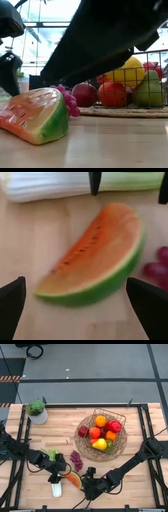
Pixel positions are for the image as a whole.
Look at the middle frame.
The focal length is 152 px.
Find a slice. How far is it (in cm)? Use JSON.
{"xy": [96, 260], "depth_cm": 13.6}
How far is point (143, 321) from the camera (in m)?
0.089
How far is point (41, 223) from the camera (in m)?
0.190
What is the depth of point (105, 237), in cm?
15.0
